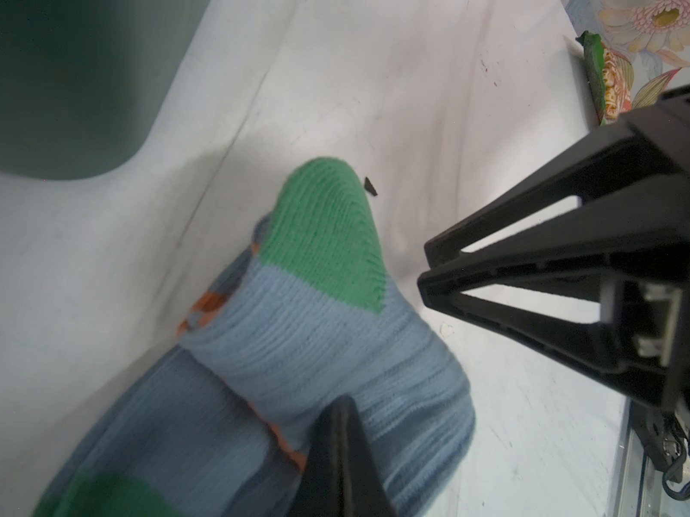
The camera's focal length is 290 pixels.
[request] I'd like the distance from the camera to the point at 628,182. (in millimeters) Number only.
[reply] 99
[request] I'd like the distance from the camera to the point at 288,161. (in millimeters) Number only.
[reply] 126
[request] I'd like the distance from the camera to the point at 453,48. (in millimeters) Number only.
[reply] 215
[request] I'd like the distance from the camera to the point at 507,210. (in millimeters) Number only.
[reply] 115
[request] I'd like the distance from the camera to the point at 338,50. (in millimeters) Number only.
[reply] 153
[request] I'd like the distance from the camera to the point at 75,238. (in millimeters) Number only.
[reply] 85
